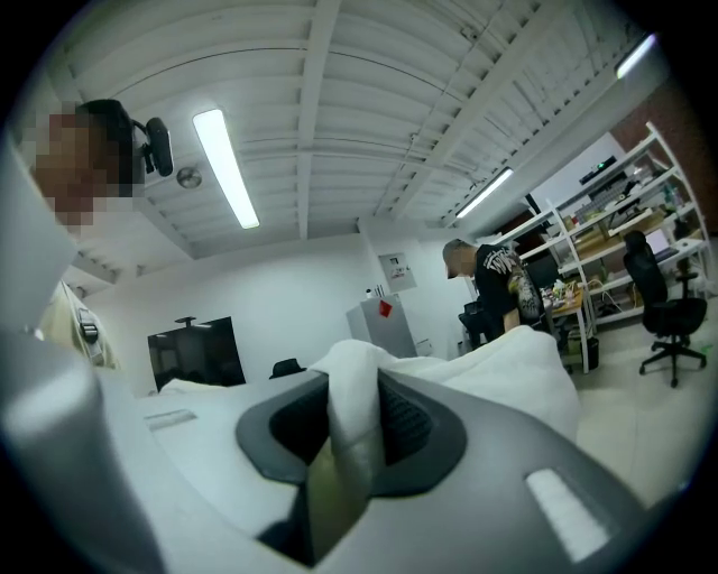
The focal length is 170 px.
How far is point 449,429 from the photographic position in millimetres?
53
